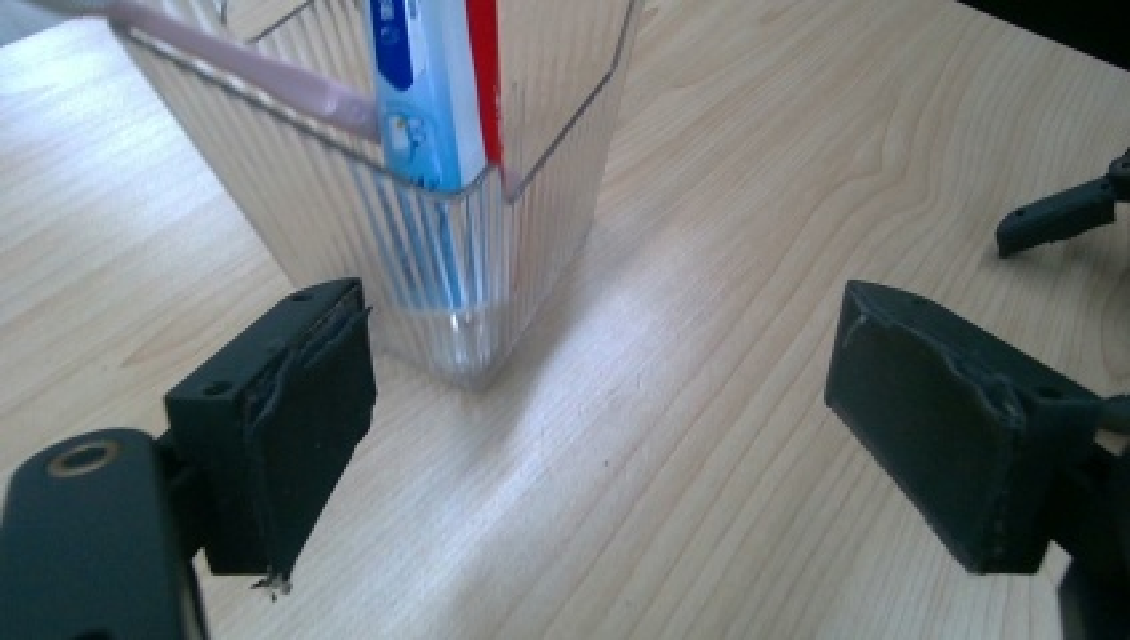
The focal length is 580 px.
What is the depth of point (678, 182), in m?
0.271
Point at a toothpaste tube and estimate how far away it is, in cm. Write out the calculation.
Pixel: (422, 132)
Endpoints: (377, 100), (474, 87)
Size in pixels = sqrt((474 - 377)**2 + (100 - 87)**2) = 98 px
True size ~ 2.8 cm
Distance = focal length * true size / size in pixels = 580 * 2.8 / 98 = 16.6 cm
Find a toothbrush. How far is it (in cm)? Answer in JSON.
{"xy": [305, 89], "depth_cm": 16.2}
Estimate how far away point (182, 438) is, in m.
0.067
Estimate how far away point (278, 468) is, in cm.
7.2
